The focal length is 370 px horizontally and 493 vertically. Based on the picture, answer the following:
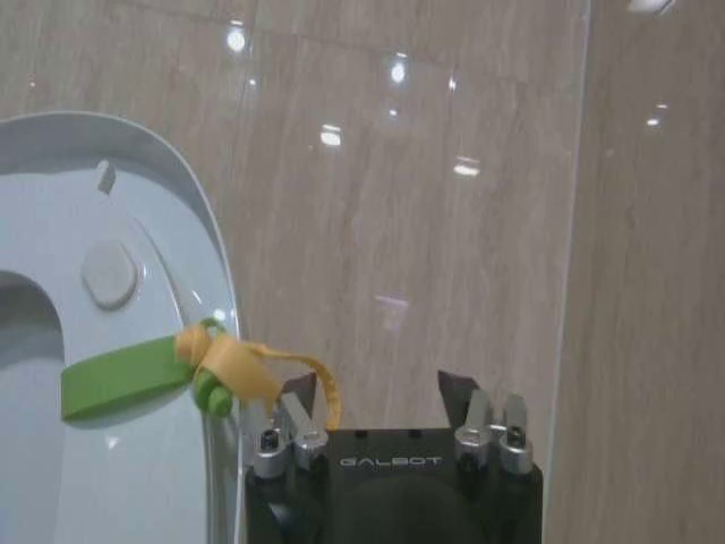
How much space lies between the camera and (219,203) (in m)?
0.515

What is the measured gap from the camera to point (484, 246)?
1.652ft

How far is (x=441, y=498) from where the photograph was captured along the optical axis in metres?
0.116

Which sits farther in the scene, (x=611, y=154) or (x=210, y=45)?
(x=210, y=45)

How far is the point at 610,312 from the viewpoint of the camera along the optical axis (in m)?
0.405

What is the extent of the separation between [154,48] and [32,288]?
0.382 meters

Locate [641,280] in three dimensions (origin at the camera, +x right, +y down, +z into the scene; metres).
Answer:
(0.276, 0.002, 0.365)

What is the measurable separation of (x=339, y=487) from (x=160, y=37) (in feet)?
1.889

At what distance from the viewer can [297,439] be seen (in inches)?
5.15

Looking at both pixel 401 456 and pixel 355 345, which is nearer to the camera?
pixel 401 456

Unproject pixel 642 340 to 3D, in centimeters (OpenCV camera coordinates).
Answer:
(26.8, 4.5, 35.2)

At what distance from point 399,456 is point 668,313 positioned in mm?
324

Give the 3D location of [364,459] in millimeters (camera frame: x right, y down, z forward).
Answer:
(-1, 49, 131)

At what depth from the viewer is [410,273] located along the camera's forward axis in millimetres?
505

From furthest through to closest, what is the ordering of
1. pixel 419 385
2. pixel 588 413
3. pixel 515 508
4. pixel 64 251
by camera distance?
pixel 419 385 > pixel 588 413 > pixel 64 251 > pixel 515 508

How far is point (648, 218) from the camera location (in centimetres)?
36.6

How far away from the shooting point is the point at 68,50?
0.520 m

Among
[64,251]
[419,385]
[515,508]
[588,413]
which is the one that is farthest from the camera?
[419,385]

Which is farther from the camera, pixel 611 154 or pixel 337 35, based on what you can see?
pixel 337 35

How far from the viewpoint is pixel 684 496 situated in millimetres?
286

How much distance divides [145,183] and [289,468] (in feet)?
0.742

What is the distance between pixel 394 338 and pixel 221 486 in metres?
0.329

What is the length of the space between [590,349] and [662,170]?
162 mm
